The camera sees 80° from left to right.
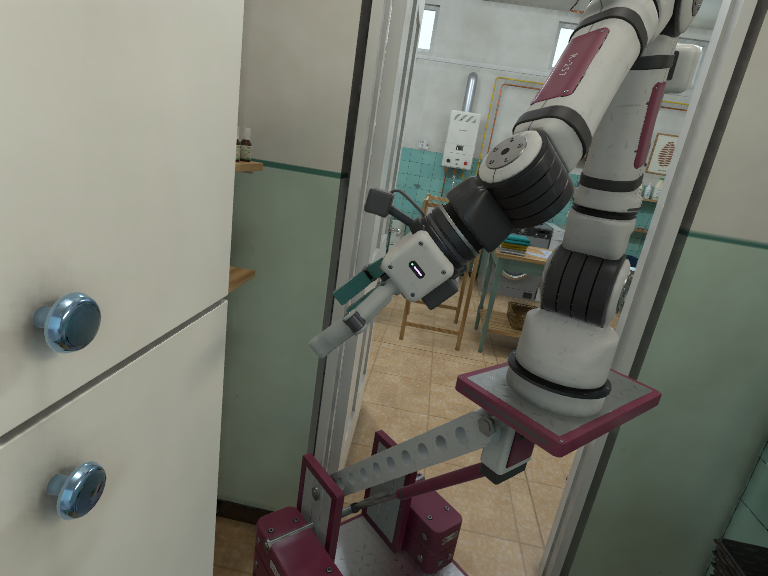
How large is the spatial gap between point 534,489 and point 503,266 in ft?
5.369

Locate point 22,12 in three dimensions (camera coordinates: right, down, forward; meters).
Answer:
(-0.192, -0.146, 0.240)

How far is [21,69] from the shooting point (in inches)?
9.67

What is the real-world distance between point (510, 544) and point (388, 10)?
6.194ft

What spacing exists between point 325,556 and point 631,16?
4.033ft

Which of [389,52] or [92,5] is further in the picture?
[389,52]

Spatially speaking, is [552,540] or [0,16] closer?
[0,16]

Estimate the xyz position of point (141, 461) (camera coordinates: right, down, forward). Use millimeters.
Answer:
(-233, 167, 436)

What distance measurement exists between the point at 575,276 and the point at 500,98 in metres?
5.101

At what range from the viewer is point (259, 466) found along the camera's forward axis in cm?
160.9

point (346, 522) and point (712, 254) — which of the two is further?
point (346, 522)

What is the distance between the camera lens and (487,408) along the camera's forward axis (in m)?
0.732

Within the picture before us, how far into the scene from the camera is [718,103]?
1126 millimetres

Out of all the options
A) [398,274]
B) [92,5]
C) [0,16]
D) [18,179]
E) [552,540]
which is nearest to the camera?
[0,16]

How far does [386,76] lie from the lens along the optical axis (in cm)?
131.0

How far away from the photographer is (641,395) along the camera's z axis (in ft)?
2.690

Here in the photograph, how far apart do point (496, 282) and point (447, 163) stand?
7.764ft

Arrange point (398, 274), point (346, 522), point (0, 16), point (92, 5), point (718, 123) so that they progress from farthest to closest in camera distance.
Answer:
1. point (346, 522)
2. point (718, 123)
3. point (398, 274)
4. point (92, 5)
5. point (0, 16)

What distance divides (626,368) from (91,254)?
1.399 metres

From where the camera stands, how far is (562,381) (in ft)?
2.299

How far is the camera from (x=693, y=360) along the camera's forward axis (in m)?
1.307

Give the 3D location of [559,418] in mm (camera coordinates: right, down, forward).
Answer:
(269, 200, 697)

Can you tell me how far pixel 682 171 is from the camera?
1196 millimetres
